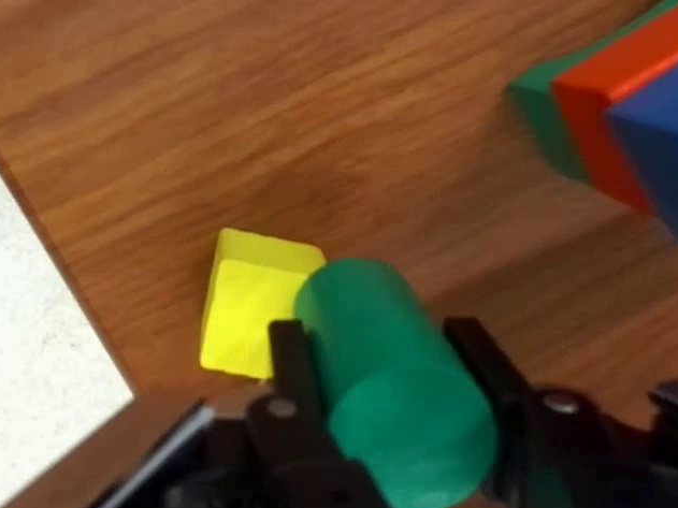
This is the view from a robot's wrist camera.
Point to the table, then give the depth in centimetres. If something is missing from the image, reply "absent". Answer: (167, 57), 19.3 cm
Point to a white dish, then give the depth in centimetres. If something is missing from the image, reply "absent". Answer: absent
Locate the green cylindrical block and estimate the distance from the camera (centimetres). If something is missing from the image, reply "absent". Answer: (397, 387), 13.3 cm
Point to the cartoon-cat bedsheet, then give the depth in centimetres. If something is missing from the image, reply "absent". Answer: absent
